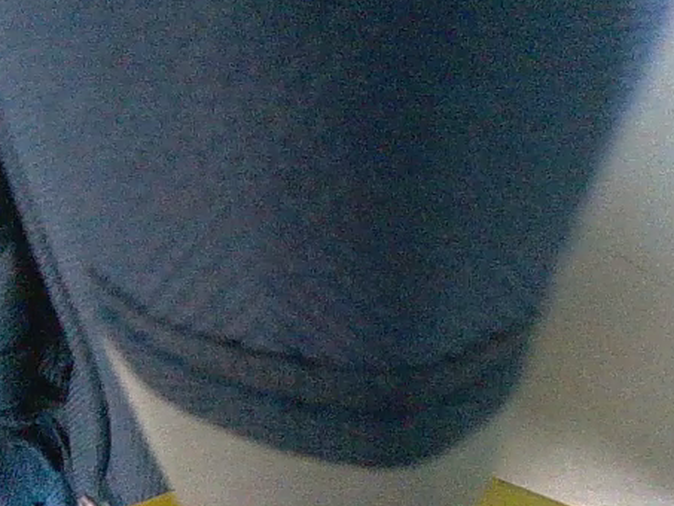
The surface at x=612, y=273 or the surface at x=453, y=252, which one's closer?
the surface at x=453, y=252
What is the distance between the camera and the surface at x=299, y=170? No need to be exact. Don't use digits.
five centimetres
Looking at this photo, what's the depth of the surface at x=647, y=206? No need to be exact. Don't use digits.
eight centimetres
